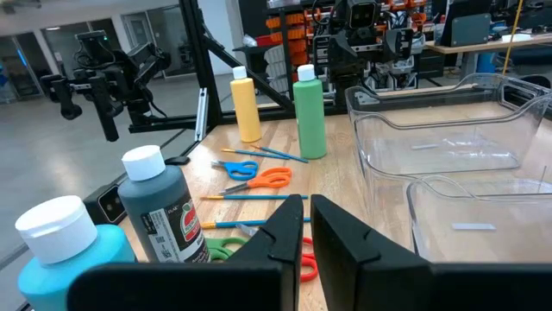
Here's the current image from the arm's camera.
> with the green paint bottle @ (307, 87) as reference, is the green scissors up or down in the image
down
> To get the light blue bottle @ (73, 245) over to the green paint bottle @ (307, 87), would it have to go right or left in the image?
right
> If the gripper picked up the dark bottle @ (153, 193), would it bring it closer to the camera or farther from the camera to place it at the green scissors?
farther
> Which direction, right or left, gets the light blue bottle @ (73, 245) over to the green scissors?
right
